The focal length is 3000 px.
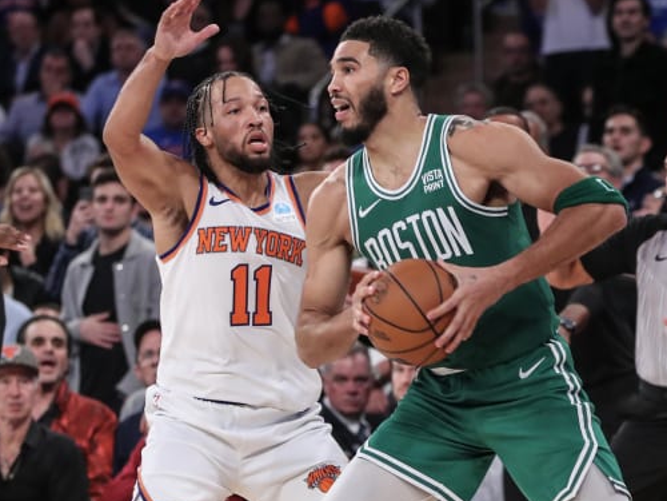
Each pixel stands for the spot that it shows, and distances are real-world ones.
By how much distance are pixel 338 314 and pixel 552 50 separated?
48.2ft

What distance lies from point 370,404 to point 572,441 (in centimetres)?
797

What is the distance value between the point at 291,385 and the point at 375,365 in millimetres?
7217

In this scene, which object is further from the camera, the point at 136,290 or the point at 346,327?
the point at 136,290

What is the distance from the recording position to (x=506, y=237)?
997 centimetres

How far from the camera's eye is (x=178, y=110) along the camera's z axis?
2436 centimetres

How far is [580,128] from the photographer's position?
74.3 feet

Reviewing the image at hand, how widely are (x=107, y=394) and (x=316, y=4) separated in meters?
8.42

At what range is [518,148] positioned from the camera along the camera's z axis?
9700mm

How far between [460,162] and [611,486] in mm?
1185

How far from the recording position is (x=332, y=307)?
10.3 metres

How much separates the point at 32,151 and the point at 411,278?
16362 mm

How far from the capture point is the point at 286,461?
36.5 feet

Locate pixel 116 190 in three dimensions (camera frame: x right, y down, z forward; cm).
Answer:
(-136, -38, 1890)

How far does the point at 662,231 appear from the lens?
13665mm

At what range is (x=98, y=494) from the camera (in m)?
16.5

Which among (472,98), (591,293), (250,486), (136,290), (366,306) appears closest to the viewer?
(366,306)

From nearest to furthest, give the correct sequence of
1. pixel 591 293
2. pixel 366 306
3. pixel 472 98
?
1. pixel 366 306
2. pixel 591 293
3. pixel 472 98

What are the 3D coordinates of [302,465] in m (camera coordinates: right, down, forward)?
(-0.12, 0.80, 11.15)

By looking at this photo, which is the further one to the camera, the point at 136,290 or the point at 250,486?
the point at 136,290

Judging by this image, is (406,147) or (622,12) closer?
(406,147)

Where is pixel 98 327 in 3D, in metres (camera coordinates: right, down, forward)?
(-1.46, 0.48, 18.66)

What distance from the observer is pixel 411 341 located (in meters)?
9.31
